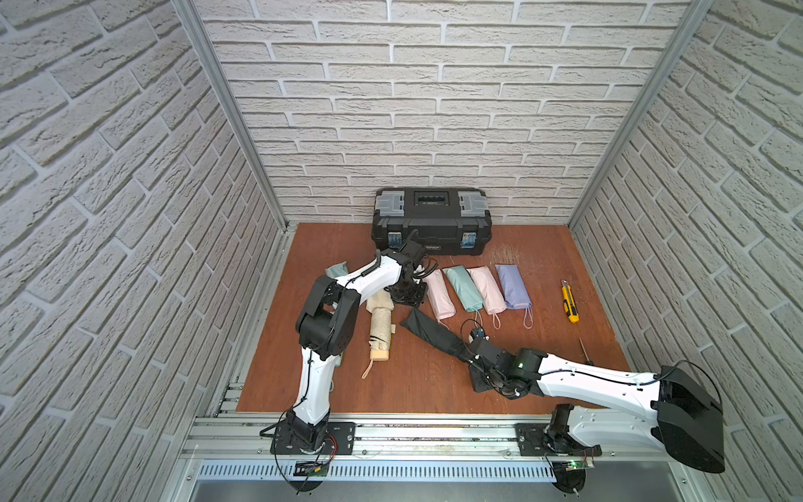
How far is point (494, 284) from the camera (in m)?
1.019
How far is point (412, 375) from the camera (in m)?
0.861
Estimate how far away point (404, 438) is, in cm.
76.9
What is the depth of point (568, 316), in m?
0.967
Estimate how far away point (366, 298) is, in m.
0.619
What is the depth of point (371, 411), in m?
0.798
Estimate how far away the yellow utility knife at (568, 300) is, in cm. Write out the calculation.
Real size: about 15.8 cm
Opposite edges: (562, 278), (575, 323)
Apparent size = sqrt((575 - 562)^2 + (323 - 278)^2) = 47 px
Focal length: about 300 px
Depth = focal length * real size / apparent size = 300 * 15.8 / 47 = 100.9 cm
